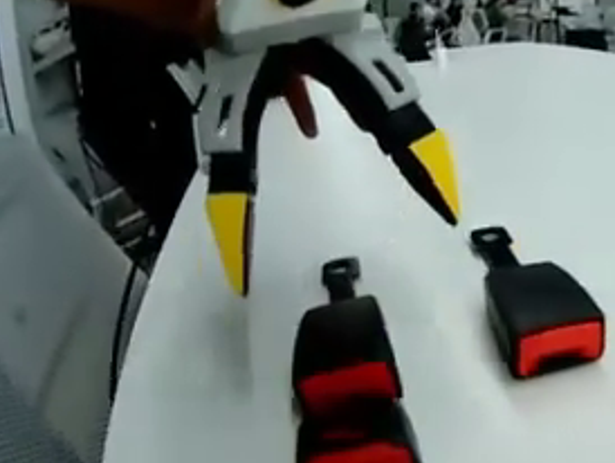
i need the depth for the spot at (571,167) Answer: 41 cm.
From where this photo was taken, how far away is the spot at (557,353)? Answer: 19 cm.
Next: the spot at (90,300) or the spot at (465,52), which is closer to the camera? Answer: The spot at (90,300).
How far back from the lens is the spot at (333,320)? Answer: 24 cm.
